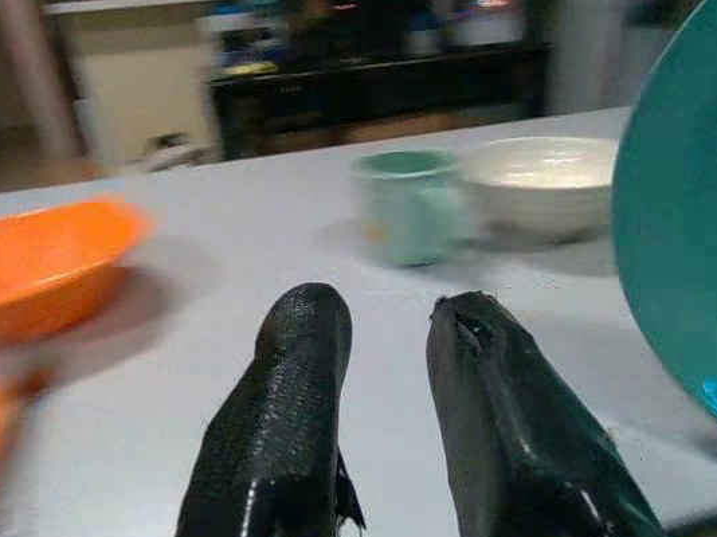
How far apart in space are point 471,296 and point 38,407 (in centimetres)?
33.6

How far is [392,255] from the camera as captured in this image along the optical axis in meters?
0.450

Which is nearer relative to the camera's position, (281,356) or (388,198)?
(281,356)

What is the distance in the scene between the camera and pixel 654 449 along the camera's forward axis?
268 millimetres

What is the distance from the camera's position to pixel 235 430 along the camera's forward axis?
0.061 metres

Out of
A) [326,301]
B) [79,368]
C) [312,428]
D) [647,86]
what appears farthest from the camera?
[79,368]

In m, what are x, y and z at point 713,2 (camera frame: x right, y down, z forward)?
(0.139, -0.105, 0.218)

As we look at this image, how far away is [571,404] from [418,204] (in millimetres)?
365

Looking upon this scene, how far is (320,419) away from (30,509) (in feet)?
0.900

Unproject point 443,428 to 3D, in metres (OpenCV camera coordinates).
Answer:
(0.014, 0.027, 0.092)

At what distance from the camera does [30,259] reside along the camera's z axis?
458 millimetres

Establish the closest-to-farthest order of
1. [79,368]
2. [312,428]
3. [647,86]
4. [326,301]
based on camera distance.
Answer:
[312,428] < [326,301] < [647,86] < [79,368]

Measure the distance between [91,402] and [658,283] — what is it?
0.326 m

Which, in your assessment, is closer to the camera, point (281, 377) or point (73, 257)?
point (281, 377)

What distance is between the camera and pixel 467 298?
0.293 ft

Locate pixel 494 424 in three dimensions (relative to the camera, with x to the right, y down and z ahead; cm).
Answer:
(1.6, 1.9, 6.5)

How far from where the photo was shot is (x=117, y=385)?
0.350 meters

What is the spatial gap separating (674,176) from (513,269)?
7.75 inches

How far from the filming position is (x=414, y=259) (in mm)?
449

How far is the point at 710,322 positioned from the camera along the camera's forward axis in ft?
0.838

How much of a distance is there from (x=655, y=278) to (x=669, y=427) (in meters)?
0.081

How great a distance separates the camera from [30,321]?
1.163 feet

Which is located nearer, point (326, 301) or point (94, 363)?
point (326, 301)
